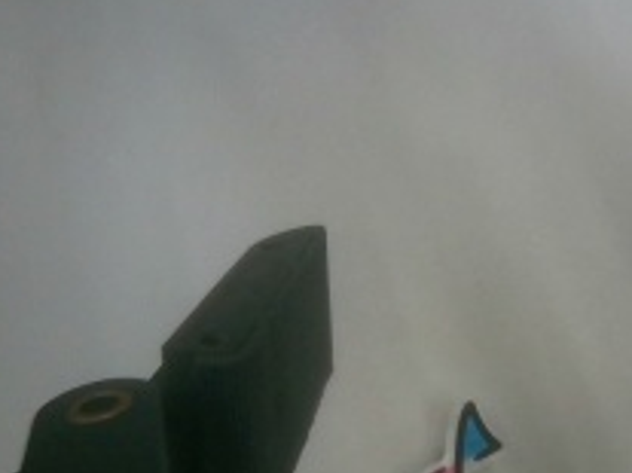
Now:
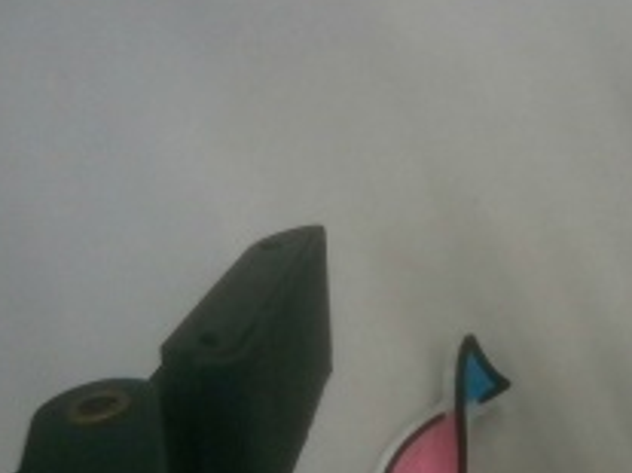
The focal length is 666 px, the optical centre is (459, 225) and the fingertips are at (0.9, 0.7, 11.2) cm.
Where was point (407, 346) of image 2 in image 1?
[414, 406]
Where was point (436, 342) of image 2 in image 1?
[440, 404]
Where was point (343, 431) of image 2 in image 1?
out of view
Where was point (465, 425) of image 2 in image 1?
out of view
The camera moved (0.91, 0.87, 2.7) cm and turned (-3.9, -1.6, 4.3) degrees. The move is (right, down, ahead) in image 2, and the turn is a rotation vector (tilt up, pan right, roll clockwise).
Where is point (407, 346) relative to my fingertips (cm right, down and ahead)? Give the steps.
In image 1: (414, 406)
Lens distortion: small
Corrected for the turn = (414, 406) rotated by (3.9, 1.6, -4.3) degrees = (445, 360)
Parallax in x = 445 - 407 = 38 px
Pixels from centre = 445 - 459 = -14 px
Depth = (focal length × move right - pixels from centre × move ahead) / parallax = (666 × 0.91 - (-14) × 2.7) / 38 = (606.06 - (-37.8)) / 38 = 643.86 / 38 = 16.9 cm
Right of the camera = (x - centre x) × depth / focal length = (407 - 459) × 16.9 / 666 = -1.3 cm
Down from the camera = (y - centre y) × depth / focal length = (346 - 225) × 16.9 / 666 = 3.1 cm
From the fingertips = (right, down, depth) - fingertips = (-1.3, 3.1, 16.9) - (0.9, 0.7, 11.2) = (-2.2, 2.4, 5.7) cm
Is that point where the fingertips would close? no
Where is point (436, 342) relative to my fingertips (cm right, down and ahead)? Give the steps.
In image 1: (440, 404)
Lens distortion: small
Corrected for the turn = (440, 404) rotated by (3.9, 1.6, -4.3) degrees = (470, 356)
Parallax in x = 470 - 436 = 34 px
Pixels from centre = 470 - 459 = 11 px
Depth = (focal length × move right - pixels from centre × move ahead) / parallax = (666 × 0.91 - 11 × 2.7) / 34 = (606.06 - 29.7) / 34 = 576.36 / 34 = 17.0 cm
Right of the camera = (x - centre x) × depth / focal length = (436 - 459) × 17.0 / 666 = -0.6 cm
Down from the camera = (y - centre y) × depth / focal length = (342 - 225) × 17.0 / 666 = 3.0 cm
From the fingertips = (right, down, depth) - fingertips = (-0.6, 3.0, 17.0) - (0.9, 0.7, 11.2) = (-1.5, 2.3, 5.8) cm
Is that point where the fingertips would close? no
